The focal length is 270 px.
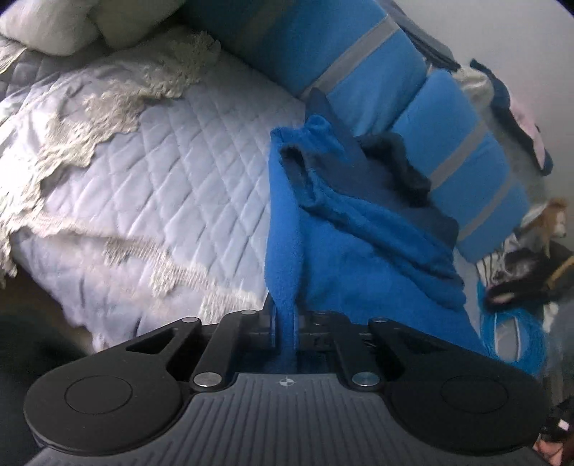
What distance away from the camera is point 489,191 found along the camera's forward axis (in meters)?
0.616

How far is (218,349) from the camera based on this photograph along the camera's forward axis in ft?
0.244

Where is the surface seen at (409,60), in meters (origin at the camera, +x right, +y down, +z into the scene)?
(0.297, -0.431, 0.475)

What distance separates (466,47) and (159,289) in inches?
43.16

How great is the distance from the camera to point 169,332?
84 mm

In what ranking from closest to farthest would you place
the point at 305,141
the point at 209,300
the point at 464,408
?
the point at 464,408 < the point at 209,300 < the point at 305,141

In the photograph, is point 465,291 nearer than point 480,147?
No

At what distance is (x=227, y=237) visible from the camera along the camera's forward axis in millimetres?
272

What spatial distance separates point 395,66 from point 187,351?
659 millimetres

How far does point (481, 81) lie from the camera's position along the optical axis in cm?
52.8

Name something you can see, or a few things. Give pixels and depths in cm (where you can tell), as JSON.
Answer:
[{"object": "blue fleece garment", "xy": [359, 258]}, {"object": "quilted bedspread", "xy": [179, 172], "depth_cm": 27.3}, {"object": "blue striped cushions", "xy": [359, 68], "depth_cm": 48.1}]

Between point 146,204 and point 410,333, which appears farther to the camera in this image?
point 146,204

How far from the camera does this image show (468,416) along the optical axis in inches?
1.51

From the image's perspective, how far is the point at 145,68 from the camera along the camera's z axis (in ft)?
0.971

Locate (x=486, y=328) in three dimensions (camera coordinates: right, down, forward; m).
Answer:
(0.655, 0.287, 0.649)

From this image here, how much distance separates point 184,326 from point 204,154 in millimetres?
267

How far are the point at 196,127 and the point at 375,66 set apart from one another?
1.409ft

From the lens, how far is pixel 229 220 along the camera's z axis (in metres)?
0.283
